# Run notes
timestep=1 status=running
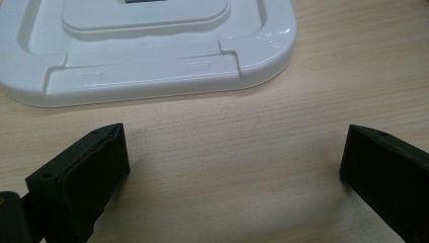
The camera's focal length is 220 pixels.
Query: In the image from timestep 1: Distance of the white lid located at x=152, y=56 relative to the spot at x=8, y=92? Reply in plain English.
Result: Measured in 3D, the distance from the spot at x=8, y=92 to the white lid located at x=152, y=56 is 74 millimeters.
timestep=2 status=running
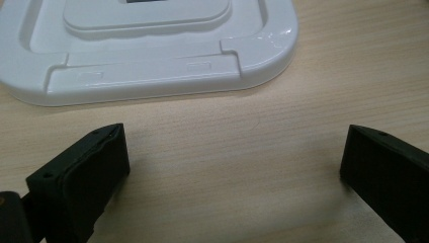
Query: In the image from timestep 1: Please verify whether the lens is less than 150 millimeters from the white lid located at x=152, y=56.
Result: yes
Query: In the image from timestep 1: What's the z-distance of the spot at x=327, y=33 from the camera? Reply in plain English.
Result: The camera is separated from the spot at x=327, y=33 by 137 millimeters.
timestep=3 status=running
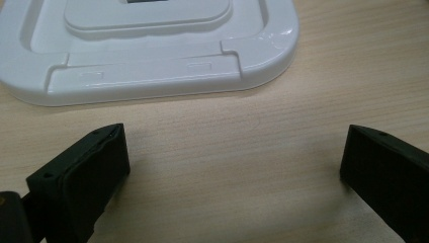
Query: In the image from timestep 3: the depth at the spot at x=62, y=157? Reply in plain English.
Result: Relative to the camera, the spot at x=62, y=157 sits at a depth of 63 millimeters.
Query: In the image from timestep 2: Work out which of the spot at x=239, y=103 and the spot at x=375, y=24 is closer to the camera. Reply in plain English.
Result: Between the spot at x=239, y=103 and the spot at x=375, y=24, the one that comes first in depth is the spot at x=239, y=103.
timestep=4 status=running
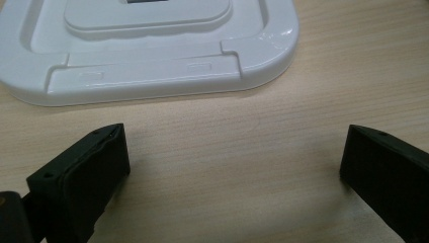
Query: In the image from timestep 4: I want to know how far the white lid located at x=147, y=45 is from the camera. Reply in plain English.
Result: The camera is separated from the white lid located at x=147, y=45 by 126 millimeters.
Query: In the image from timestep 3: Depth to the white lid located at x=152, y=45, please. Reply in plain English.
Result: The distance between the lens and the white lid located at x=152, y=45 is 126 millimeters.
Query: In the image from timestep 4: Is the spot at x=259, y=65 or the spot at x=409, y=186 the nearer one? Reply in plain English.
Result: Between the spot at x=259, y=65 and the spot at x=409, y=186, the one that comes first in depth is the spot at x=409, y=186.
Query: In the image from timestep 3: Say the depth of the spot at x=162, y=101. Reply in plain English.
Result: The camera is separated from the spot at x=162, y=101 by 117 millimeters.
